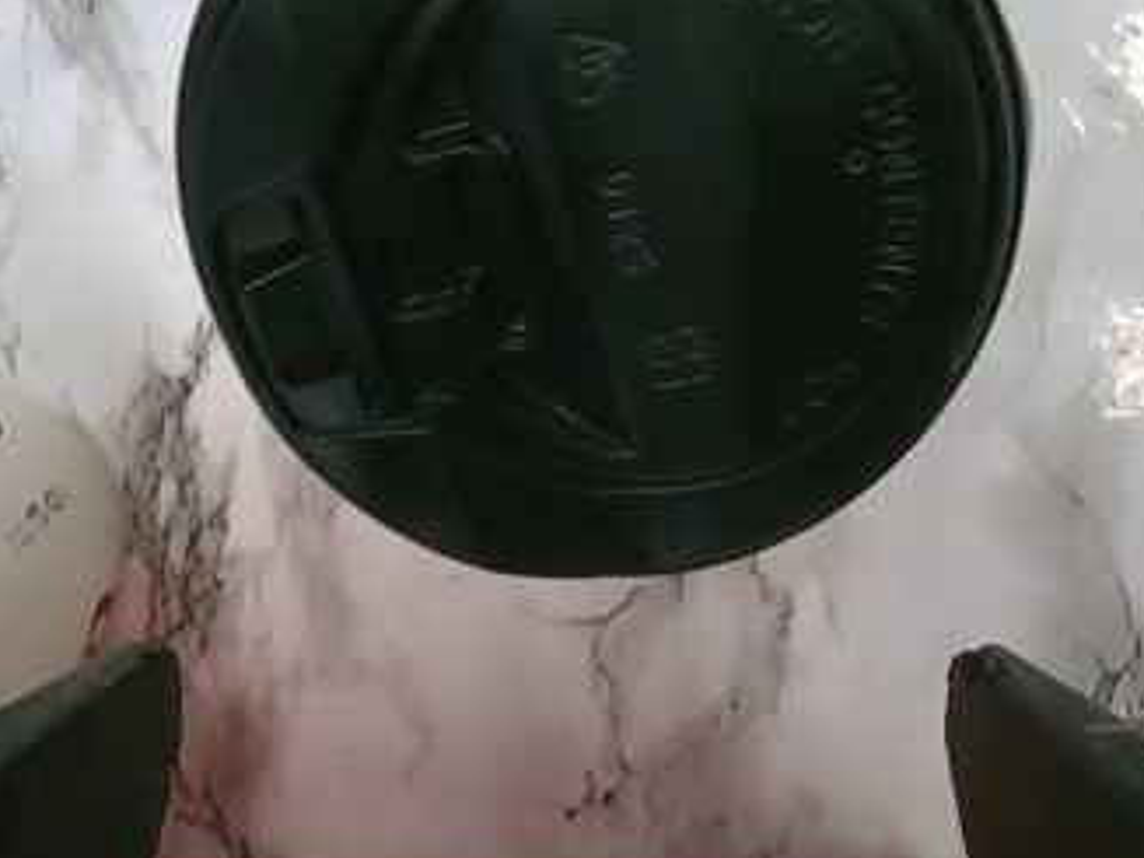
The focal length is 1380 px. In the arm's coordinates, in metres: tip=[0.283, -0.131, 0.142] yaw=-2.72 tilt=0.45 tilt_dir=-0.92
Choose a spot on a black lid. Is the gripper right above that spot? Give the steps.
Black lid: pixel (603, 138)
Where the gripper would land: (660, 323)
Offset right in the picture ≈ 0.004 m
Offset up in the picture ≈ 0.056 m
Picture right, in the arm's axes = (cos(yaw), sin(yaw)) = (cos(-2.72), sin(-2.72)) = (-0.912, -0.409)
Picture up, in the arm's axes = (-sin(yaw), cos(yaw)) = (0.409, -0.912)
Move = offset right * picture right + offset up * picture up = 0.004 * (-0.912, -0.409) + 0.056 * (0.409, -0.912) = (0.019, -0.053) m
Target = tip + move = (0.283, -0.131) + (0.019, -0.053) = (0.302, -0.184) m
Length of the move = sqrt(0.019^2 + (-0.053)^2) = 0.056 m
Lined up (within 0.02 m)? 0.056 >= 0.02, so no
